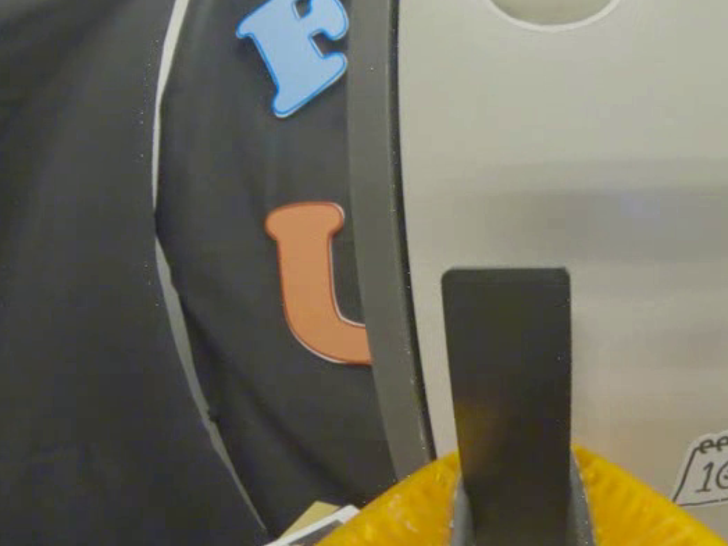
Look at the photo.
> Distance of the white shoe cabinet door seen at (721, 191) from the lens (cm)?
11.2 cm.
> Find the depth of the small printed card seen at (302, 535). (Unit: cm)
56.1 cm.
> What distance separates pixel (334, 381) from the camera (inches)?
28.7 in.
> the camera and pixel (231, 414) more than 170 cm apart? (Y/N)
N.
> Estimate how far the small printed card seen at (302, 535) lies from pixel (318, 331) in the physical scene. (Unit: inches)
14.9 in.
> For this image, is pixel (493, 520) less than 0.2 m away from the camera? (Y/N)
Y.
